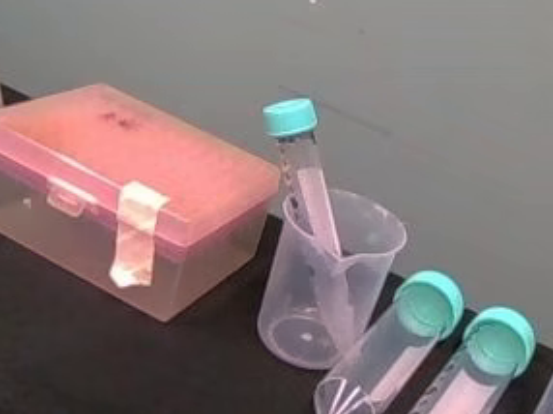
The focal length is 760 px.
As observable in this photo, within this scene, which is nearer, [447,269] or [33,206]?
[33,206]

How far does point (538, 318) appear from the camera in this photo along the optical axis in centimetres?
63.2

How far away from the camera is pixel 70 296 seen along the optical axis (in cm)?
34.5

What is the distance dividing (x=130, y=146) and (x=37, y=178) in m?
0.042

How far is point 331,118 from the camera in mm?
681

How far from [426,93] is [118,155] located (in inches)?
13.67

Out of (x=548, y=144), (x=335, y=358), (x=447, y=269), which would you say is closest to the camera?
(x=335, y=358)

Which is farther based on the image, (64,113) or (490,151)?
(490,151)

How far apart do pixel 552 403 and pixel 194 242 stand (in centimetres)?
15.7

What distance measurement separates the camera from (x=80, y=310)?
33.9 centimetres

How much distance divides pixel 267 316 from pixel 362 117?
35.9 centimetres

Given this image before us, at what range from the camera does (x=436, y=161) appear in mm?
641

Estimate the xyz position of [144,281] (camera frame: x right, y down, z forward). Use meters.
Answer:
(-0.054, 0.031, 0.334)

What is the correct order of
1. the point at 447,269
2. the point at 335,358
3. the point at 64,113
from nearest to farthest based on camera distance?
the point at 335,358 < the point at 64,113 < the point at 447,269

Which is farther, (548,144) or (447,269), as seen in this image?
(447,269)

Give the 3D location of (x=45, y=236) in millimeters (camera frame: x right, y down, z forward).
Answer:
(-100, 13, 357)

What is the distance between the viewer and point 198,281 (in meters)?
0.347

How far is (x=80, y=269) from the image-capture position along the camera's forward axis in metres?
0.353

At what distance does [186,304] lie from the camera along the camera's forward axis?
35.0cm

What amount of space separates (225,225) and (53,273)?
8.0 cm

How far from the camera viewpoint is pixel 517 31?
574 mm

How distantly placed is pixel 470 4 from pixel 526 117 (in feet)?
0.329

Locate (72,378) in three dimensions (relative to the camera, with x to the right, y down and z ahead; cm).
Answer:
(-7.6, 6.5, 30.6)
